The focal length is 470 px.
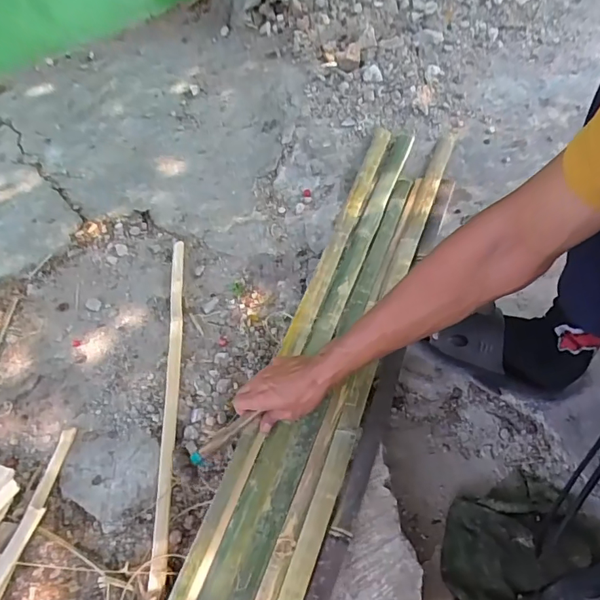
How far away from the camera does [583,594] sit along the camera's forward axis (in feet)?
1.565

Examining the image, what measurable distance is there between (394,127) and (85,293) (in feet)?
2.522

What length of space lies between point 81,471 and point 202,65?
122.9 cm

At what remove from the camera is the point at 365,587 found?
1.741ft

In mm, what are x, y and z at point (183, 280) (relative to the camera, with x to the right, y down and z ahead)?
(-230, -34, 991)

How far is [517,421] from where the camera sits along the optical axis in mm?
669

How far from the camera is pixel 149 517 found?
2.246ft

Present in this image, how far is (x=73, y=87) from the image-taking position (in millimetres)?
1614

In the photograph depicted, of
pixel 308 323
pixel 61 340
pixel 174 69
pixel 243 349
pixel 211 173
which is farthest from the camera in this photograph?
pixel 174 69

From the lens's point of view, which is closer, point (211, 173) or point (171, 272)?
point (171, 272)

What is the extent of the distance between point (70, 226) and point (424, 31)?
0.995m

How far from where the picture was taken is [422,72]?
1.196 metres

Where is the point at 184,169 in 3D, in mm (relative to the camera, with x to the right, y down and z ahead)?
(-270, -304, 1212)

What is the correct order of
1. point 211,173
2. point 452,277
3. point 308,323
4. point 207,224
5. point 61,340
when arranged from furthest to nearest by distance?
point 211,173, point 207,224, point 61,340, point 308,323, point 452,277

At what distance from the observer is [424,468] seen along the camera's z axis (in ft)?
2.185

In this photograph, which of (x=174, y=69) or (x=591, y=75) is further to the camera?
(x=174, y=69)

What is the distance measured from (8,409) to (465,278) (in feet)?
2.690

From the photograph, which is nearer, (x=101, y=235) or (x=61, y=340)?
(x=61, y=340)

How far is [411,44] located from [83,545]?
4.241ft

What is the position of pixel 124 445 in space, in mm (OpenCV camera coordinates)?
(-280, 237, 765)

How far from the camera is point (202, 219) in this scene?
1.102m

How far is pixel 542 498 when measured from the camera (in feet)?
1.896

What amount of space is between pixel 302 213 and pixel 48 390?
1.925 ft
